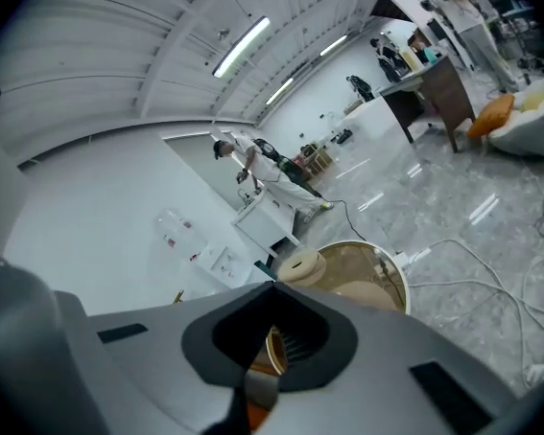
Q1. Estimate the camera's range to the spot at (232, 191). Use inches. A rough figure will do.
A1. Looks like 103 in.

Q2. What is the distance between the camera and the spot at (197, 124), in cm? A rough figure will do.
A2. 283 cm, roughly.

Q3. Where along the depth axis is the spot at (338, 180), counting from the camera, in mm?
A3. That's 2392 mm.

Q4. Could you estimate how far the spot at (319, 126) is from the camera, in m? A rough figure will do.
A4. Maybe 4.53 m.

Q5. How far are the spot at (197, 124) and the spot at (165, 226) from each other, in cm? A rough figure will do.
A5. Somewhere around 301 cm.

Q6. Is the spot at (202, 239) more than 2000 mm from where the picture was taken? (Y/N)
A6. N

